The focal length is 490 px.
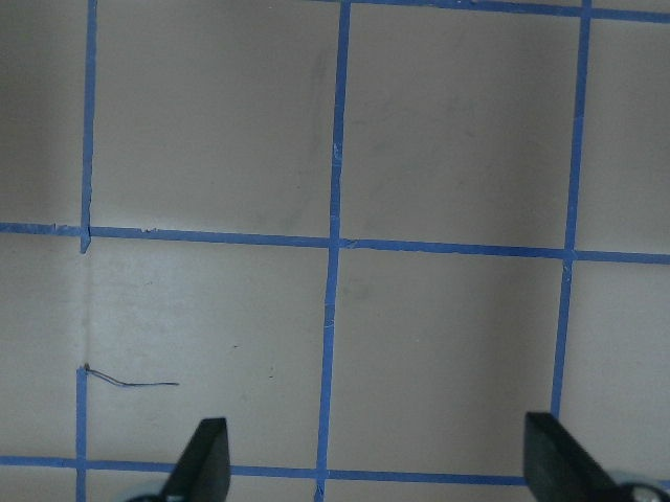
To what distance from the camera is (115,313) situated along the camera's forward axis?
0.488 m

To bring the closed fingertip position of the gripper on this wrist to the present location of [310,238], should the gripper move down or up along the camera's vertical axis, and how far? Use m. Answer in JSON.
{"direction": "up", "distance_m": 0.070}

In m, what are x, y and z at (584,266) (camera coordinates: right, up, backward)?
(0.252, -0.015, -0.495)

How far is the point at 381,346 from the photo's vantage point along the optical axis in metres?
0.496

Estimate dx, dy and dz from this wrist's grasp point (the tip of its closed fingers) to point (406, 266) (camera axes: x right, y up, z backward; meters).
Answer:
(0.058, 0.042, -0.331)

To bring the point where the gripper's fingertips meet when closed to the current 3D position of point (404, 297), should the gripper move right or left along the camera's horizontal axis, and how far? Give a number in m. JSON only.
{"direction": "right", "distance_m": 0.056}

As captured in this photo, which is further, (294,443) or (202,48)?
(294,443)

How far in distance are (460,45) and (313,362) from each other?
0.347 m

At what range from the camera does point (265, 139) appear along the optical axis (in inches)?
18.85

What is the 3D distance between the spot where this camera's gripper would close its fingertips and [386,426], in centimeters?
36.6

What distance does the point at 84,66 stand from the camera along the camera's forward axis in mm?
470

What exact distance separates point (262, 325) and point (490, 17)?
37.9 centimetres

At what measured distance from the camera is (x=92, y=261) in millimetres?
483

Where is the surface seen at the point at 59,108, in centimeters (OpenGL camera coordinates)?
(-27.0, 13.9, -47.2)

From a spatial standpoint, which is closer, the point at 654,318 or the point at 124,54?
the point at 124,54

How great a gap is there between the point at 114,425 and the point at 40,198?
24.0 cm

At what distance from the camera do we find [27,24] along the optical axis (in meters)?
0.465

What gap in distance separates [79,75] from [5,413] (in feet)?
1.141

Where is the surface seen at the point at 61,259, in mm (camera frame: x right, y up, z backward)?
(-274, -9, -483)

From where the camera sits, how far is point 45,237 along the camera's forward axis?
0.481 m

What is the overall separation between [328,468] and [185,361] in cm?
18.3

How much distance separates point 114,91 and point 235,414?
34.2cm

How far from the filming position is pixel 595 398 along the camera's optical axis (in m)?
0.505

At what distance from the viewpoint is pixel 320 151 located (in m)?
0.481
